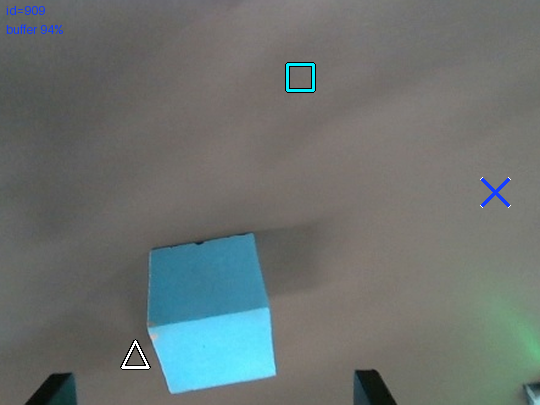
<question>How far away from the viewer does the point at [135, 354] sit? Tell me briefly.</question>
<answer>Roughly 32.4 centimetres.</answer>
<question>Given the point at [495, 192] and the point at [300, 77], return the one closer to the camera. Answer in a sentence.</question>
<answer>The nearer one is the point at [300, 77].</answer>
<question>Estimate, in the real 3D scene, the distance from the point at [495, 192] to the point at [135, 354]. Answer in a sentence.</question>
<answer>I'd say 25.8 centimetres.</answer>
